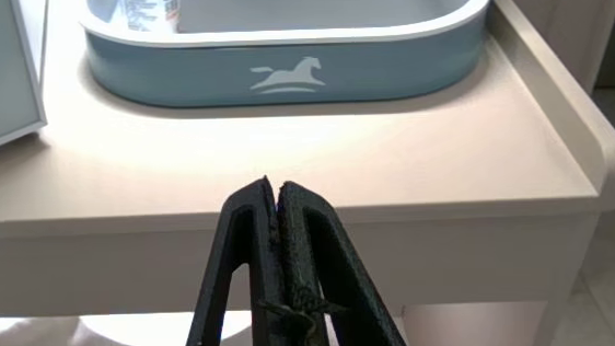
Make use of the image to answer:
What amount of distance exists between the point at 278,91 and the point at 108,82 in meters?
0.136

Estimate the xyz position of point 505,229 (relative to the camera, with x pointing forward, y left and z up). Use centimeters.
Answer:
(50.1, -13.0, -3.9)

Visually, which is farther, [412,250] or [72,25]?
[72,25]

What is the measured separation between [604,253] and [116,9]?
1.444 metres

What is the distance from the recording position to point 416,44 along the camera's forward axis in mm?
556

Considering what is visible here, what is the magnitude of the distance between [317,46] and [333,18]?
173 millimetres

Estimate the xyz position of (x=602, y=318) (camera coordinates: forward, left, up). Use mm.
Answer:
(1584, -619, -312)

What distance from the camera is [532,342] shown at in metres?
0.587

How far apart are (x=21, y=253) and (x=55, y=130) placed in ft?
0.357

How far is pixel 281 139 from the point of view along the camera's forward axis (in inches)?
21.00

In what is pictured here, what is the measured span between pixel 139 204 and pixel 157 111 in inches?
4.60

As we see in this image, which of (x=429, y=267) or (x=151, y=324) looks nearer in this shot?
(x=429, y=267)

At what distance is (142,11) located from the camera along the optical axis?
0.592 metres

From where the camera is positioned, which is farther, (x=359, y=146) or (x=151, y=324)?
(x=151, y=324)

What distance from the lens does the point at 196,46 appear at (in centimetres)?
53.9

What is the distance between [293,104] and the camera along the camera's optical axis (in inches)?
22.49

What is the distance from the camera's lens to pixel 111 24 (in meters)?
0.588

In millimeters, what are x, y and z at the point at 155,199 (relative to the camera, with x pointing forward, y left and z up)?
(470, 101, -18)

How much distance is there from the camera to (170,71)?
1.807 ft

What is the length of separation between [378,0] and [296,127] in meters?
0.247

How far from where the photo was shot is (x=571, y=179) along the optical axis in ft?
1.644
